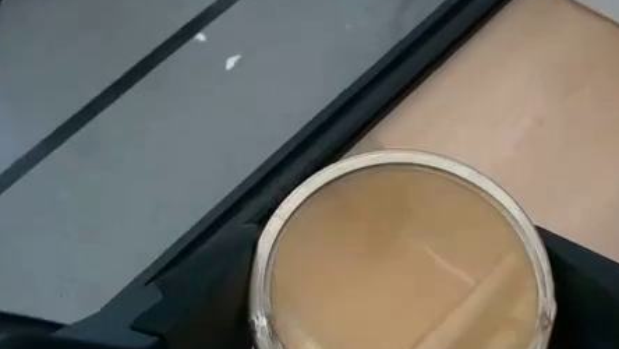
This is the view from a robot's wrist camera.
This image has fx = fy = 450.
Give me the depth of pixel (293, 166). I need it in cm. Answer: 22.9 centimeters
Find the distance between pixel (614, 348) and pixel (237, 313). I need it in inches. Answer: 2.5 inches
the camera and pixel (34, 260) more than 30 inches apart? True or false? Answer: true
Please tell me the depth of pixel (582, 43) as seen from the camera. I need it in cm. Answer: 23.8 centimeters
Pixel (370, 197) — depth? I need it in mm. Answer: 93 millimeters
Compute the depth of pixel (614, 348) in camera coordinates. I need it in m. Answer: 0.066 meters
